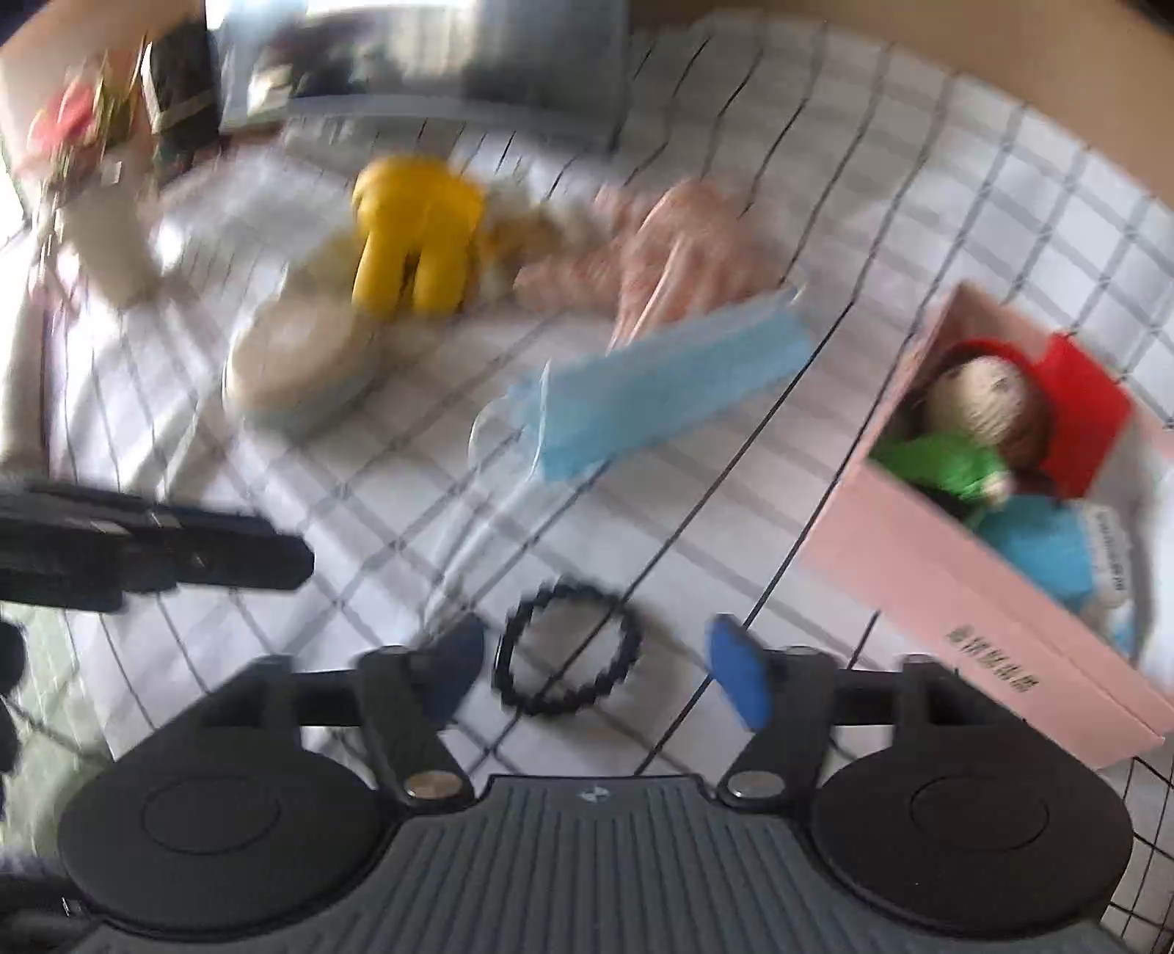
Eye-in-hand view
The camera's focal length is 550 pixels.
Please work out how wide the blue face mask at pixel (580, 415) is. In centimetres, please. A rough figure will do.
It's about 5 cm across.
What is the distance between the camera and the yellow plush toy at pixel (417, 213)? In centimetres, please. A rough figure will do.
29 cm.
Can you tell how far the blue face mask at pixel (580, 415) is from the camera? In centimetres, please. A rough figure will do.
It's about 25 cm away.
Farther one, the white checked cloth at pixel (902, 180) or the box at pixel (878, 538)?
The more distant is the white checked cloth.
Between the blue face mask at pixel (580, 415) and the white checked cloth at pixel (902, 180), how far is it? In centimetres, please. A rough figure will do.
About 26 cm.
